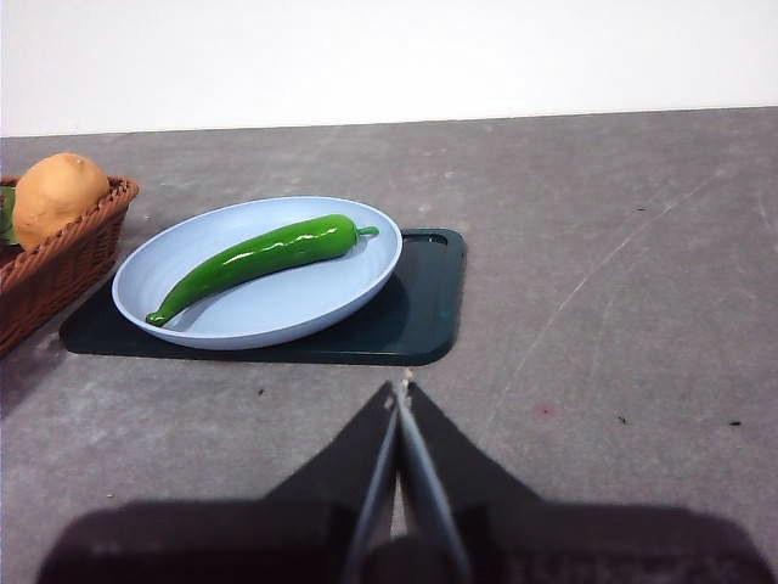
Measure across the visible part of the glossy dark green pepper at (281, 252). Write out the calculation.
Physical span ≈ 14.4 cm
Edges: (163, 299), (355, 224)
Apparent span = √((355 − 163)² + (299 − 224)²) = 206 px
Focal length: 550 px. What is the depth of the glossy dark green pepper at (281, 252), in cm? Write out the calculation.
Distance from the camera = focal length × physical span / apparent span = 550 × 14.4 / 206 = 38.4 cm
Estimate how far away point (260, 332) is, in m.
0.314
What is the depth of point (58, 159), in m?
0.397
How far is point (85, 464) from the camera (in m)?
0.280
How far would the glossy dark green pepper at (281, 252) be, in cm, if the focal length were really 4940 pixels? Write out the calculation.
Distance from the camera = focal length × physical span / apparent span = 4940 × 14.4 / 206 = 345.3 cm
